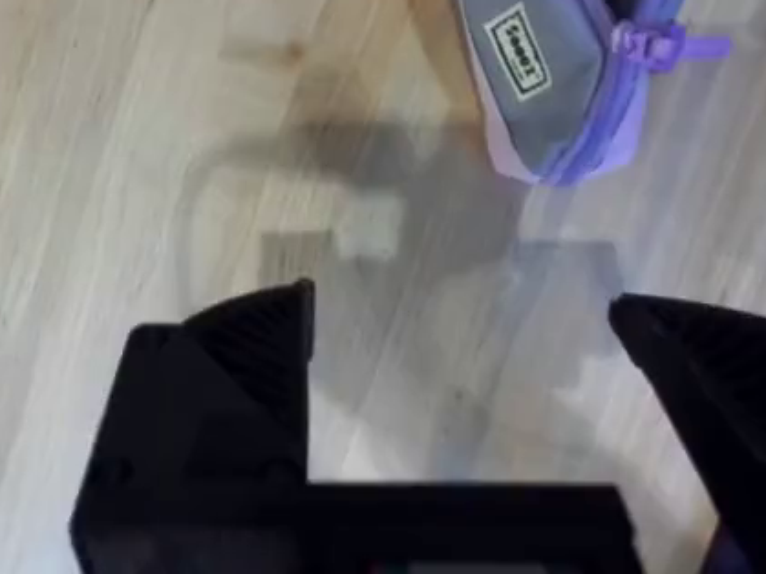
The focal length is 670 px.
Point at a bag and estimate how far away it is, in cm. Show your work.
Pixel: (569, 46)
Edges: (471, 54), (684, 33)
Span in the image = √((684 - 471)² + (54 - 33)²) = 214 px
Real span ≈ 9.1 cm
Depth = focal length · real span / span in the image = 670 · 9.1 / 214 = 28.5 cm
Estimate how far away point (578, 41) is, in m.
0.27
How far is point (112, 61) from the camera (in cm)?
36.7
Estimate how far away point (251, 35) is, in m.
0.36
